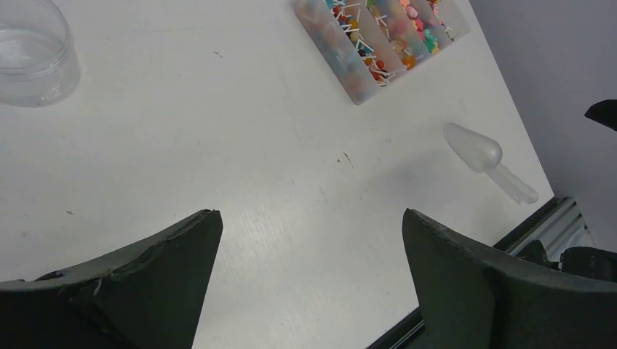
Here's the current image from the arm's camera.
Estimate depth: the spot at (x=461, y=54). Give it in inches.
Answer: 25.2 in
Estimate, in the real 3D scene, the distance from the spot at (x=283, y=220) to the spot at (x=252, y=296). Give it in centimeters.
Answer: 9.1 cm
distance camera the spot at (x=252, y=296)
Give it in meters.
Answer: 0.344 m
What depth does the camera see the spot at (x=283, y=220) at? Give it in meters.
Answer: 0.380 m
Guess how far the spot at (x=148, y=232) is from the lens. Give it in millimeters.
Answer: 311 mm
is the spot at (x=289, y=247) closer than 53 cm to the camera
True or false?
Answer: True
